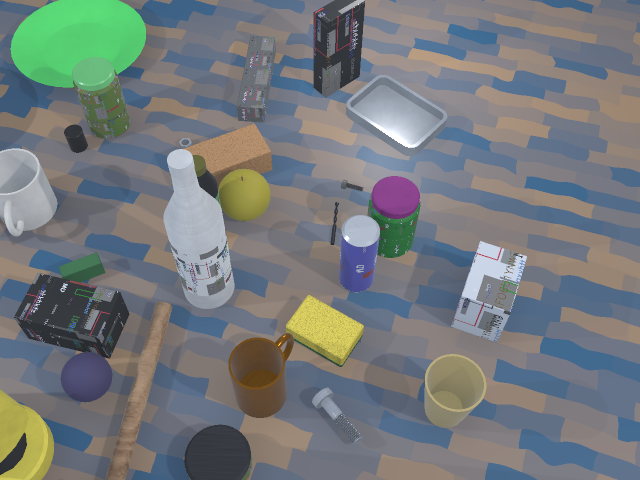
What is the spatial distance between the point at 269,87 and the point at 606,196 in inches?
23.91

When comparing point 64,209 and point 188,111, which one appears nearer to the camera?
point 64,209

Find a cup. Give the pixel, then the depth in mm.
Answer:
(452, 389), 1028 mm

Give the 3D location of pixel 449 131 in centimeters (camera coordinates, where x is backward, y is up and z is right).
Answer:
(-130.2, 18.9, 22.5)

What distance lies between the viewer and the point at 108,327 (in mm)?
1031

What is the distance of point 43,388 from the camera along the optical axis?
1.037m

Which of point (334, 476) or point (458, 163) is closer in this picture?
point (334, 476)

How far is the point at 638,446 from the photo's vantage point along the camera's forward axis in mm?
1000

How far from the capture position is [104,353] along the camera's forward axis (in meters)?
1.049

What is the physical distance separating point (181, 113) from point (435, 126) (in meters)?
0.444

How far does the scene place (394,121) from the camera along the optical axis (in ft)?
4.296

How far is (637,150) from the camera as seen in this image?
1283 mm

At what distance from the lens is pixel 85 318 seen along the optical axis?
102.1 centimetres

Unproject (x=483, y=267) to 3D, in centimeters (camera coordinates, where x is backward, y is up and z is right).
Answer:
(-104.2, -3.8, 22.7)

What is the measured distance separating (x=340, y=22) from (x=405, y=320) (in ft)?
1.631

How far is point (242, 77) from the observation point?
51.88 inches

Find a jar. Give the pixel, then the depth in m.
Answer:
(101, 97), 1.198 m

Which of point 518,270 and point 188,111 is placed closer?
point 518,270

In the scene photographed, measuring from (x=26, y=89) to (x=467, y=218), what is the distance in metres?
0.813
